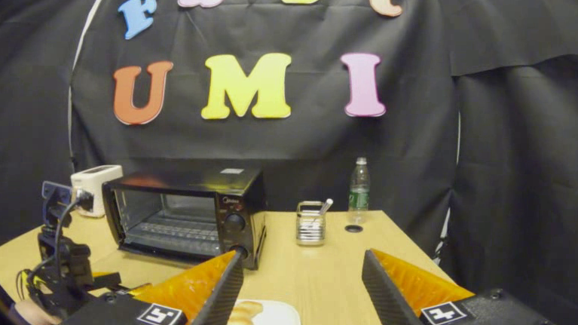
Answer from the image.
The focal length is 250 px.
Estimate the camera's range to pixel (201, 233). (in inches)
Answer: 20.2 in
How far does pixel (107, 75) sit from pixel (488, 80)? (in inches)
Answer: 62.6 in
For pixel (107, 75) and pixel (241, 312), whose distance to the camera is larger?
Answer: pixel (107, 75)
